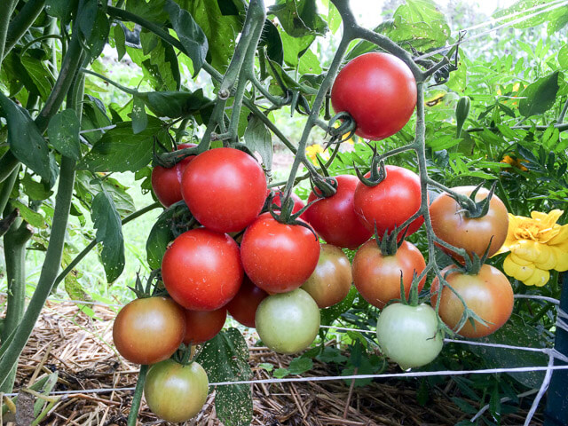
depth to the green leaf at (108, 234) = 468 millimetres
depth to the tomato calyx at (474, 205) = 383 millimetres
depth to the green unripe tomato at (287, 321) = 391 millimetres
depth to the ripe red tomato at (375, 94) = 375 millimetres
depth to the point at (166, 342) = 406 millimetres
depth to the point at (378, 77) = 376 millimetres
